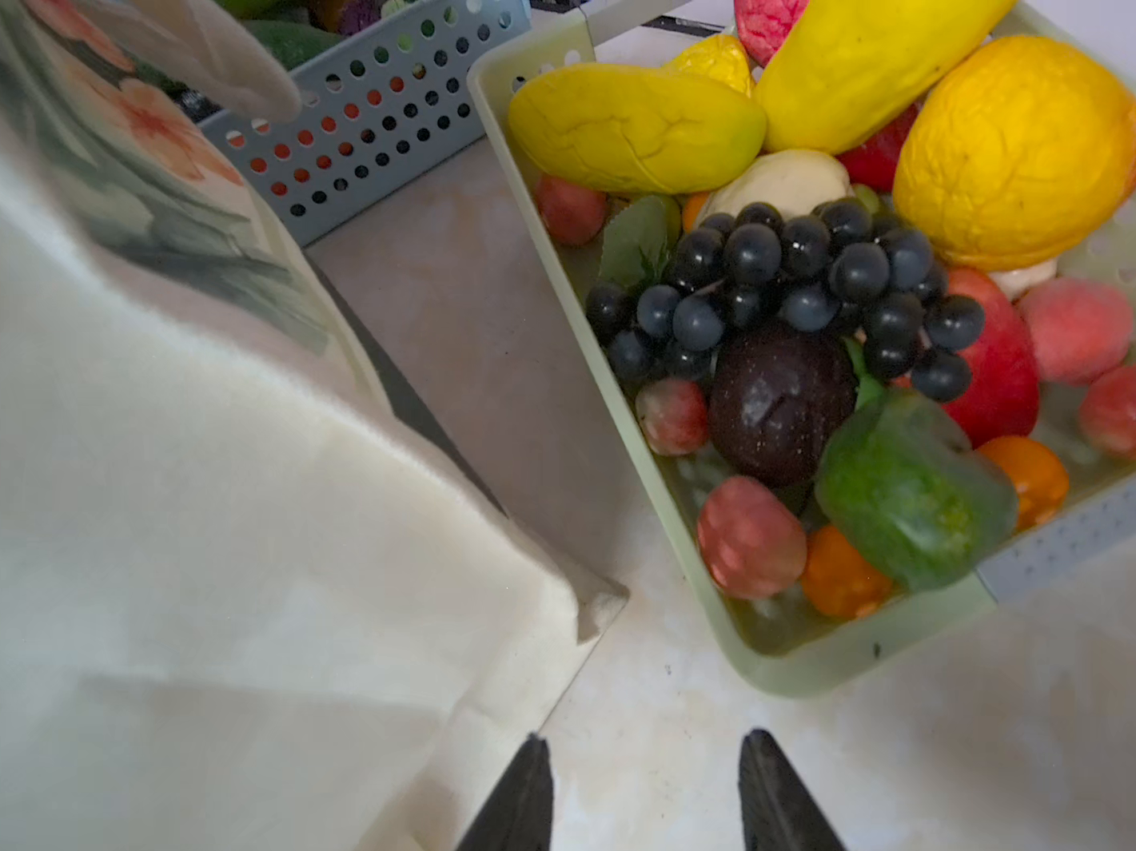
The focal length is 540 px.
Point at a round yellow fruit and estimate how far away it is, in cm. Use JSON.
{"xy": [1026, 151], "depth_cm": 16.9}
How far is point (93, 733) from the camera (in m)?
0.077
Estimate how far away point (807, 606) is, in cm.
21.0
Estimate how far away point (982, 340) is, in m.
0.196
